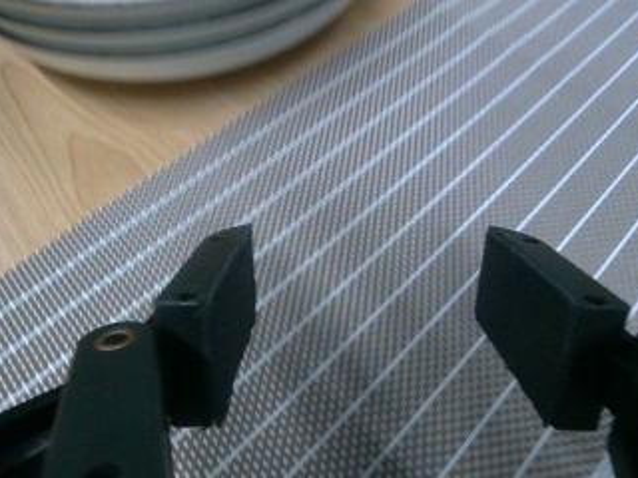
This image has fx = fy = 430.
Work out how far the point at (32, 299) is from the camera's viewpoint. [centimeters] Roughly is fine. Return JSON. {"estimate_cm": 13}
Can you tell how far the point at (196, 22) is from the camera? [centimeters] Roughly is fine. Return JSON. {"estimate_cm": 13}
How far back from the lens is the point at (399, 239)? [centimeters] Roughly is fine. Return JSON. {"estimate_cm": 13}
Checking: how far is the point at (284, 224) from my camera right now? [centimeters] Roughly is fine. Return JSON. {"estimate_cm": 14}
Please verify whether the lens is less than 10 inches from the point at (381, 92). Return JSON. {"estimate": true}
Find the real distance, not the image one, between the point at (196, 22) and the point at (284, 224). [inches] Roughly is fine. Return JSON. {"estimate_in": 3}
